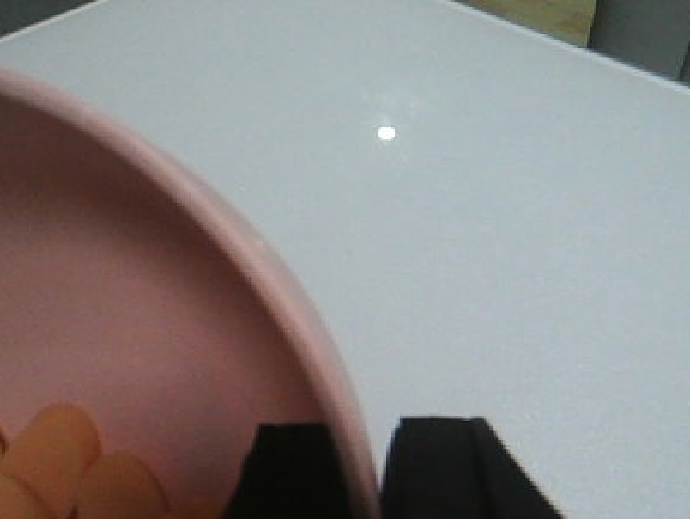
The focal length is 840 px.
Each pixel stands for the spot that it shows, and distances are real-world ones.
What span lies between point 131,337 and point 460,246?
350 mm

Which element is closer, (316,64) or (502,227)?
(502,227)

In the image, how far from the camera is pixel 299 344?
100 millimetres

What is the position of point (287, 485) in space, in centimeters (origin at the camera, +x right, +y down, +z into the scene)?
(-0.7, 2.7, 10.2)

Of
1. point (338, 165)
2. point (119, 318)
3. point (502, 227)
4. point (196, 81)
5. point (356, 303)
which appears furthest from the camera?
point (196, 81)

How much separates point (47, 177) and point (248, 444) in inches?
2.24

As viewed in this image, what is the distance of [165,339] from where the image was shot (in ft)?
0.500

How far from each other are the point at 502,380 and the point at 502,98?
26.4 centimetres

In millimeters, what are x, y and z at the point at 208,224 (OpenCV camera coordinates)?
(-16, -4, 102)

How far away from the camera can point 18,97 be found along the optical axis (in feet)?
0.371

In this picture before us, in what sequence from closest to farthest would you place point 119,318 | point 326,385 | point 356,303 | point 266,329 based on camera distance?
point 326,385
point 266,329
point 119,318
point 356,303

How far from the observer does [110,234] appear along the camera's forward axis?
143mm

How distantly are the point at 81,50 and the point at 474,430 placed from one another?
60.8cm

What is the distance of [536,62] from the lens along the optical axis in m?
0.644

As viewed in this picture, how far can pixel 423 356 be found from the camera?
1.391 feet

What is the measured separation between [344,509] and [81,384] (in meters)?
0.081

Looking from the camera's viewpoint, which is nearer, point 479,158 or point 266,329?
point 266,329

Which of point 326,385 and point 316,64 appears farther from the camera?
point 316,64

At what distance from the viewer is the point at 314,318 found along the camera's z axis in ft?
0.334

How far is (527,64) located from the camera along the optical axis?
2.107 feet

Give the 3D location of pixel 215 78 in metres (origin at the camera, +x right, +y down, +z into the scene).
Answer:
(-0.095, -0.133, 0.624)

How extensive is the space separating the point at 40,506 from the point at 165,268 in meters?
0.053

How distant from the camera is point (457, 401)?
403 mm
